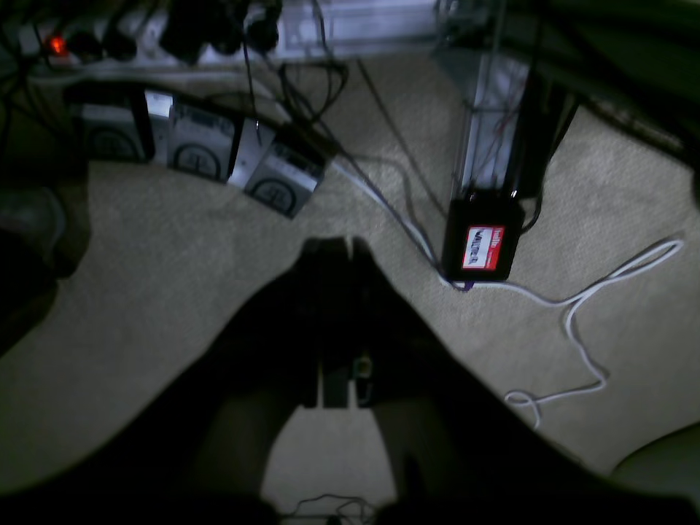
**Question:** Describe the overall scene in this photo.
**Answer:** A dim view looks down on a plain, greyish surface, with a dark gripper reaching in from the bottom. Along the top are cables and assorted equipment, including a row of dark boxy items with round markings. A thin, pale cord curls across the right side.

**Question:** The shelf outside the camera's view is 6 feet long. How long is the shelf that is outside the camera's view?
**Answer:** 6 feet

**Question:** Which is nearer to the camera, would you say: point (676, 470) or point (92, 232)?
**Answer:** point (92, 232)

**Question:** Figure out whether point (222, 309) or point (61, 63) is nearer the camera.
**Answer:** point (61, 63)

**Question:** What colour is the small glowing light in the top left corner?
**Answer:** Red-orange

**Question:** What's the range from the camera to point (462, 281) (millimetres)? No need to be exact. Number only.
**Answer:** 660

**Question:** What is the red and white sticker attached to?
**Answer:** The sticker is on a small black box-shaped object.

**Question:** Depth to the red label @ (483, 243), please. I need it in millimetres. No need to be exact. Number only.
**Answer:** 622

